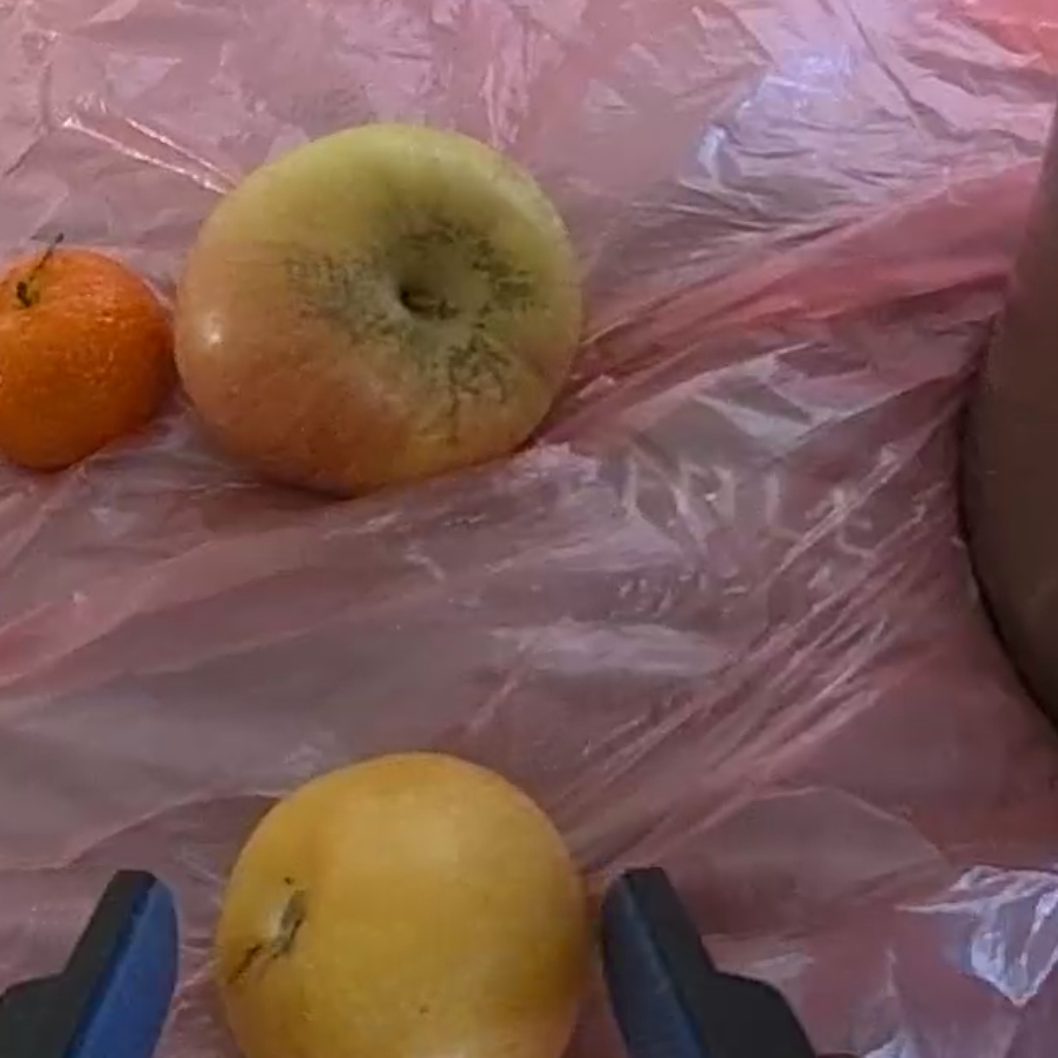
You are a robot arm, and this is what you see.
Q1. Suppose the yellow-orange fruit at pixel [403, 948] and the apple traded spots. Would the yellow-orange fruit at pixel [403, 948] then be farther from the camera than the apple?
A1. yes

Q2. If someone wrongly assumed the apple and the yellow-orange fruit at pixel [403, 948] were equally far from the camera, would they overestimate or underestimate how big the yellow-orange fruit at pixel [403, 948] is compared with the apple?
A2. overestimate

